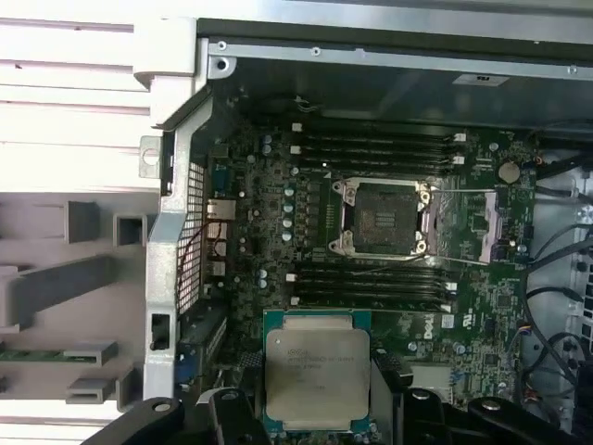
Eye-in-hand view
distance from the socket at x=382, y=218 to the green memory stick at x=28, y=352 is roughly 36.9 cm
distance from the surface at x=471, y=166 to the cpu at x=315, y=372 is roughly 28.4 cm
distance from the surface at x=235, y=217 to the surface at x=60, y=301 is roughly 15.8 cm
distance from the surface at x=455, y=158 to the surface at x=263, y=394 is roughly 27.6 cm
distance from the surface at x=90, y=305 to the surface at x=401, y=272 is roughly 30.7 cm
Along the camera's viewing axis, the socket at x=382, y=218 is 34.9 cm out.
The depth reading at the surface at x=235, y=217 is 35.0 cm.
